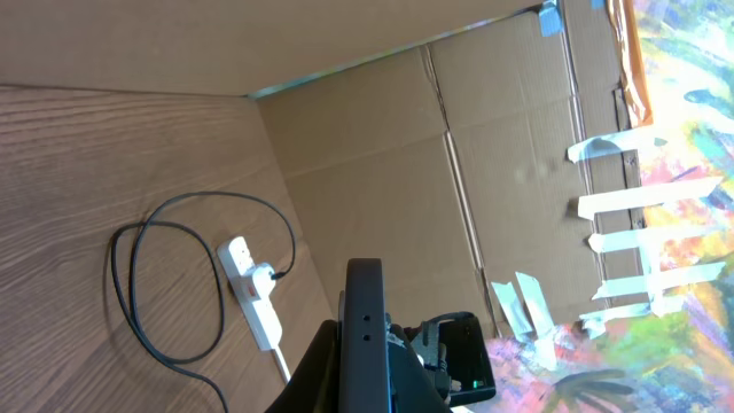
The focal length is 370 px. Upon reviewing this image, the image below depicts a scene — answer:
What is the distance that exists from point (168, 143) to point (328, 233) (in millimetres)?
524

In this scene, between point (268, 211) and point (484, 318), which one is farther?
point (484, 318)

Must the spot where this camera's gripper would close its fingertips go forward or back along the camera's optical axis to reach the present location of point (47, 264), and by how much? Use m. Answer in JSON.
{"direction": "forward", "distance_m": 0.249}

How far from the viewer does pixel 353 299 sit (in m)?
0.072

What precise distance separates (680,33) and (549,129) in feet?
1.072

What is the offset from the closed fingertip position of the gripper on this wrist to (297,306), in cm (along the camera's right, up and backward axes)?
(-16.1, -19.6, -76.4)

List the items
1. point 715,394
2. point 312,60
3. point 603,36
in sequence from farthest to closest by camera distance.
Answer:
point 715,394, point 603,36, point 312,60

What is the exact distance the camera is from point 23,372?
0.304 meters

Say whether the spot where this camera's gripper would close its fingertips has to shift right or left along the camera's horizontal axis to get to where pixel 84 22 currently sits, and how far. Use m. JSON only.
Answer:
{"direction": "left", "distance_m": 0.221}

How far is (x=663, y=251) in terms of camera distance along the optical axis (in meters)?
0.937

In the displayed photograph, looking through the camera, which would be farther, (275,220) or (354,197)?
(354,197)

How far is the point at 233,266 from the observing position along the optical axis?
2.009 feet

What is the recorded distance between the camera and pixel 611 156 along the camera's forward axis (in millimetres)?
891

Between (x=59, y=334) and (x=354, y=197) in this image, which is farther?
(x=354, y=197)

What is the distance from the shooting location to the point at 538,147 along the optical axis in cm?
90.2

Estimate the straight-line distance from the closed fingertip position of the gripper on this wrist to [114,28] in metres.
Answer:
0.358

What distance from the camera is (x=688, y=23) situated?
0.805 m

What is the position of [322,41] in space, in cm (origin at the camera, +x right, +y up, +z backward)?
(-7.3, 26.5, -59.7)

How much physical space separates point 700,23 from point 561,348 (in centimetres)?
84.6

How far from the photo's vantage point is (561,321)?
39.90 inches

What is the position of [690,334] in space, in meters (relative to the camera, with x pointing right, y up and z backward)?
(0.864, -0.340, -0.987)

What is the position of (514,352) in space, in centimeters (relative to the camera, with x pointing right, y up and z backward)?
(41.6, -41.3, -105.3)

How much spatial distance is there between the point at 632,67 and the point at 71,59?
3.353ft

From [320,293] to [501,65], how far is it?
735 millimetres

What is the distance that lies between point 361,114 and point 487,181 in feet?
1.174

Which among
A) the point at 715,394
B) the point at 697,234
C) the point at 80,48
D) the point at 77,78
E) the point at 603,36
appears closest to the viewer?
the point at 80,48

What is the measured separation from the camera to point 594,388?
1.059 m
